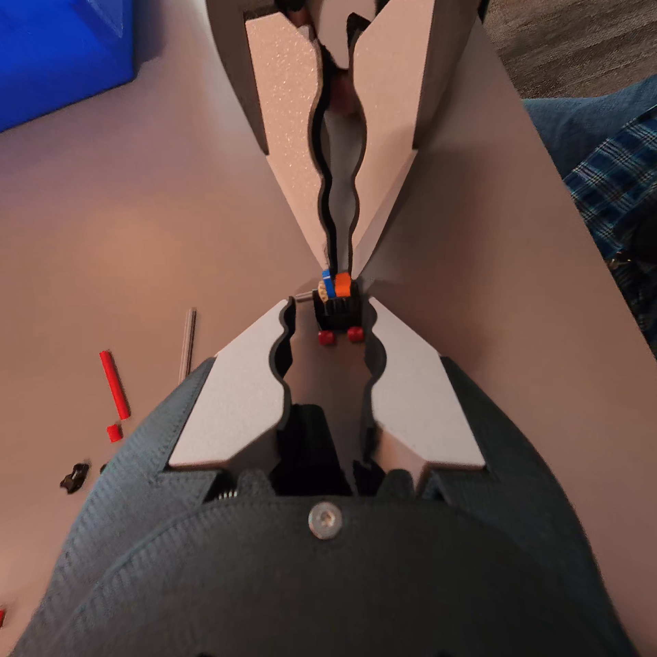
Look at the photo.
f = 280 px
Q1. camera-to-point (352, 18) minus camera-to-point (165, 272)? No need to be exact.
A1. -9 cm

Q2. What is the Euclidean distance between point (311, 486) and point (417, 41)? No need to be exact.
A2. 19 cm

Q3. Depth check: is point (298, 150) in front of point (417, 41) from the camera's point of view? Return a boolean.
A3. false

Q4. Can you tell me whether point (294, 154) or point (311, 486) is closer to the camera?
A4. point (294, 154)

